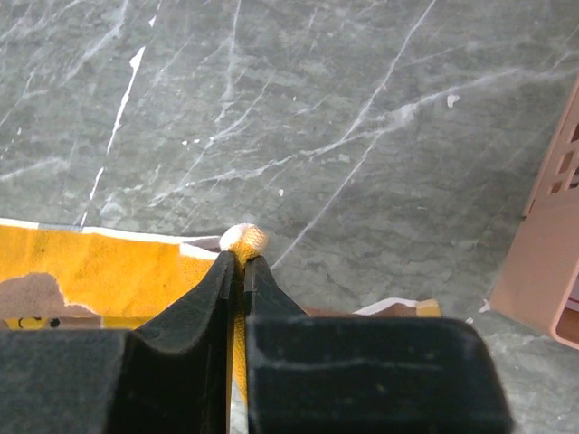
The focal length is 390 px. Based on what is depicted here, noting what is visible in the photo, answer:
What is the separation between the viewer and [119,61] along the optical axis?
0.340 metres

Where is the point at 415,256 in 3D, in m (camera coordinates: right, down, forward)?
(0.089, 0.028, 0.288)

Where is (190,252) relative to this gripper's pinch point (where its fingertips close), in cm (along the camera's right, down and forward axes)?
(-6.3, 1.1, 16.2)

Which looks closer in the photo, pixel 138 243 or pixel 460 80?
pixel 460 80

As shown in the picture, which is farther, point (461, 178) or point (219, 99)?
point (219, 99)

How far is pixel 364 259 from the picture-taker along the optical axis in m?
0.294

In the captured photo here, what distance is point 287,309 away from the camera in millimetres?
88

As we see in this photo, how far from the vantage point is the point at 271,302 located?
0.094 metres

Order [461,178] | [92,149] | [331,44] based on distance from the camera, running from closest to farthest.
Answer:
[461,178]
[331,44]
[92,149]

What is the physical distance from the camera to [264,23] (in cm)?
32.0

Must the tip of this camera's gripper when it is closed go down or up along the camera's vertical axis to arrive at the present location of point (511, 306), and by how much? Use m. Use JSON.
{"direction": "down", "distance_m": 0.036}

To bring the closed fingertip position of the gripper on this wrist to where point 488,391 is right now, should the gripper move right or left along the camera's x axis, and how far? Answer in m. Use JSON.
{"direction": "right", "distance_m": 0.034}

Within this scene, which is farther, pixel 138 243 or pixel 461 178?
pixel 138 243

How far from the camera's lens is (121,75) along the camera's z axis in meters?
0.338

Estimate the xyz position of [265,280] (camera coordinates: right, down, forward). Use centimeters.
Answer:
(-0.7, 1.8, 10.9)

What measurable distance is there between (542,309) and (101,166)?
0.333 meters

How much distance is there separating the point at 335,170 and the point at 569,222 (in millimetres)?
147

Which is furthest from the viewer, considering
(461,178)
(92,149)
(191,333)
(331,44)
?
(92,149)

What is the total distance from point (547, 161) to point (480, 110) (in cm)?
5.5

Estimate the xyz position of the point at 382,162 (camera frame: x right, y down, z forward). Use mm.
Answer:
(68, -41, 297)

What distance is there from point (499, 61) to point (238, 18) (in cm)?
20.3

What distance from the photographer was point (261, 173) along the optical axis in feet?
1.020

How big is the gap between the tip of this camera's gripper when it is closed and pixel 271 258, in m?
0.157

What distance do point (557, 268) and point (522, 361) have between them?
99 mm

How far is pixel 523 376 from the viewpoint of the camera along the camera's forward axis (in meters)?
0.272

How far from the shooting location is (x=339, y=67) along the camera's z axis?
307 millimetres

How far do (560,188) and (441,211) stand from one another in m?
0.070
